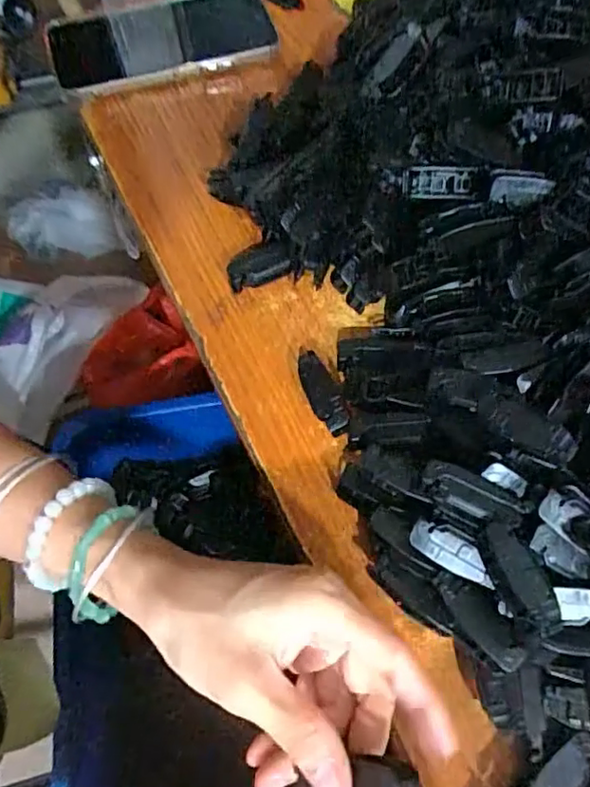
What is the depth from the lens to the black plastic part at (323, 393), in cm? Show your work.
Edge pixels: (304, 350), (342, 434)
True span across the line of sight: about 5.1 cm
Apparent span = sqrt((342 - 304)^2 + (434 - 350)^2) = 92 px
Focal length: about 590 px
Distance from the camera = focal length * true span / apparent span = 590 * 5.1 / 92 = 32.7 cm
